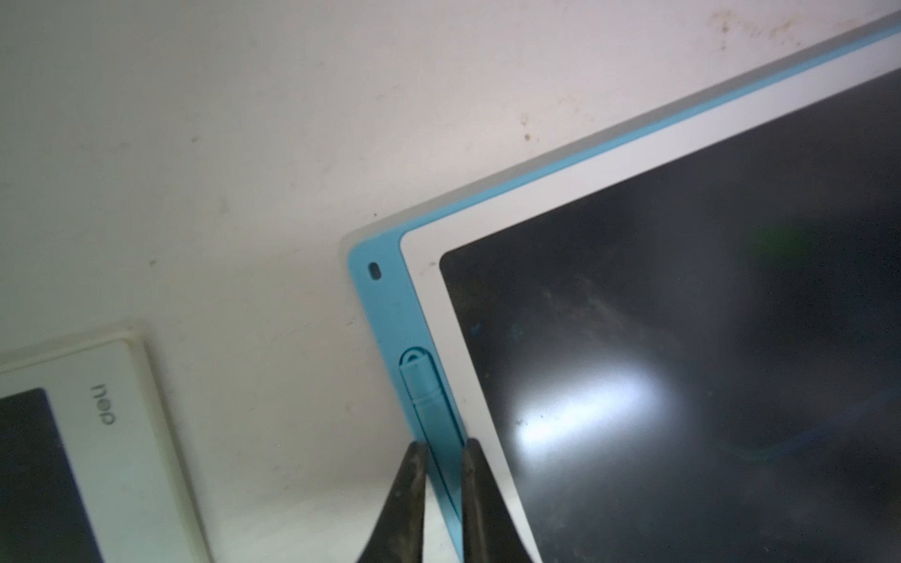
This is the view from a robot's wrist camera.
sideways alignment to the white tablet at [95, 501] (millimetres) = left: 102
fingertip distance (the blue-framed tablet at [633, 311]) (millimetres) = 69
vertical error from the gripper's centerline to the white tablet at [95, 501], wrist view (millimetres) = down: 8
